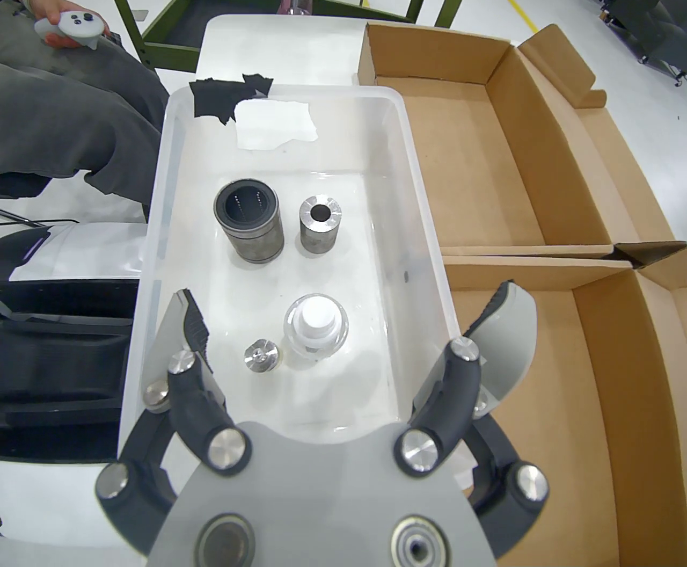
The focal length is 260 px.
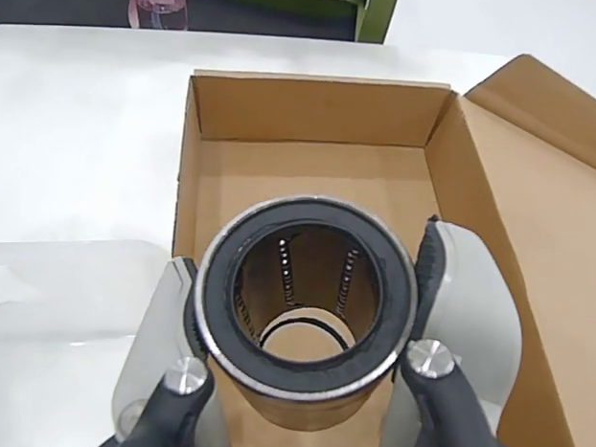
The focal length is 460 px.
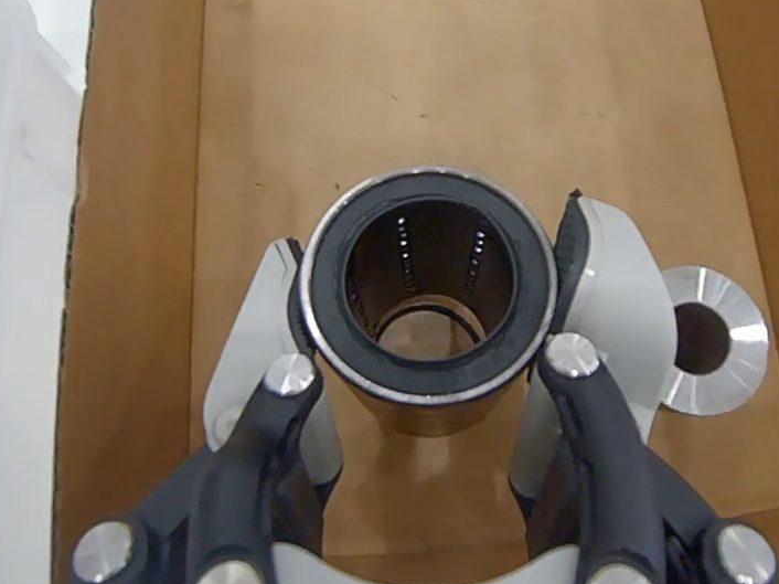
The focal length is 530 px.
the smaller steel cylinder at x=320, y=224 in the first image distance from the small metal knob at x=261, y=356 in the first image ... 12.0 cm
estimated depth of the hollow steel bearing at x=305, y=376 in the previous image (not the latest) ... 10.1 cm
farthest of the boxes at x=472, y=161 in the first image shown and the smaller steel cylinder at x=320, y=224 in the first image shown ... the boxes
